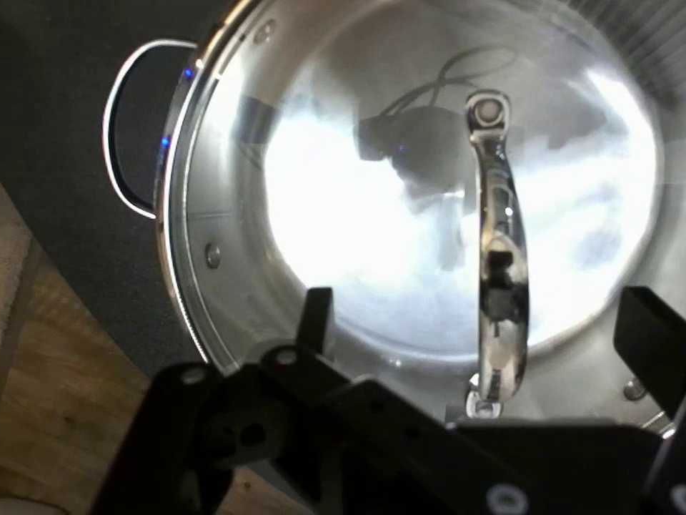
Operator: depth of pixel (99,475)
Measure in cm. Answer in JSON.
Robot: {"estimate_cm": 146.0}
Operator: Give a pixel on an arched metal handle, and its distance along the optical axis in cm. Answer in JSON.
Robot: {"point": [501, 287], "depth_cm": 14.3}
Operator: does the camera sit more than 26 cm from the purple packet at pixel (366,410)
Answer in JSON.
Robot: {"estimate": null}
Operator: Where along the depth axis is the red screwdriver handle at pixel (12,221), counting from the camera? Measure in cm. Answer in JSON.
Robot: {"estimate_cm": null}
